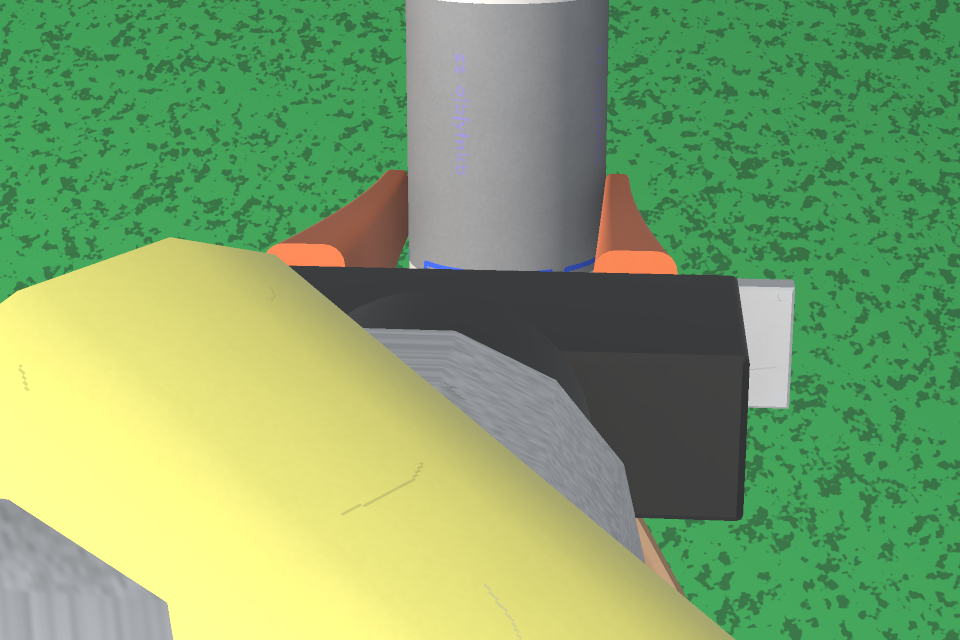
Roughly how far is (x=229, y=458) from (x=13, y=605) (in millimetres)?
25

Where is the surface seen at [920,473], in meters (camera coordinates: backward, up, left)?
(-1.505, -0.121, -0.347)

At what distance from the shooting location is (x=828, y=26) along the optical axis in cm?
177.6

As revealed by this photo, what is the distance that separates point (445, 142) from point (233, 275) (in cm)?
23.0

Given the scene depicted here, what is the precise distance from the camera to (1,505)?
171mm

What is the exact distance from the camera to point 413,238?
1.456 ft

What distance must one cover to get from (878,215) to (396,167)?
0.424 metres

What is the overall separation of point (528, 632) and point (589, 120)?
27.2 centimetres

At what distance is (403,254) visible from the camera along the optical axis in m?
1.642

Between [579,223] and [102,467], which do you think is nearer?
[102,467]

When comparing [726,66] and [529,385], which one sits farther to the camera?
[726,66]

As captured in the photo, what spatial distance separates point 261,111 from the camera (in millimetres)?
1738

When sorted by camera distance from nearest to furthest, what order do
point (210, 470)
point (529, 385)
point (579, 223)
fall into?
point (210, 470)
point (529, 385)
point (579, 223)

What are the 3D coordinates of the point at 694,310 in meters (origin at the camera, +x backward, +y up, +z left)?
(-0.323, 0.002, -0.036)

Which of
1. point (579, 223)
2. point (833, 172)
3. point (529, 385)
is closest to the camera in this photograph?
point (529, 385)

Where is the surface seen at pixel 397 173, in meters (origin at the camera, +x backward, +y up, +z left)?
(-0.443, 0.034, 0.019)

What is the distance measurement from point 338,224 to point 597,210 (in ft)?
0.269

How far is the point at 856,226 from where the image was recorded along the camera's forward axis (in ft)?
5.394

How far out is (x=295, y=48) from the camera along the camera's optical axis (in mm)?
1781

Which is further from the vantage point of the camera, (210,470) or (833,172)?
(833,172)

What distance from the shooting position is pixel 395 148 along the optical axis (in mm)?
1709

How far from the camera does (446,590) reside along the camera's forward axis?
0.556 ft
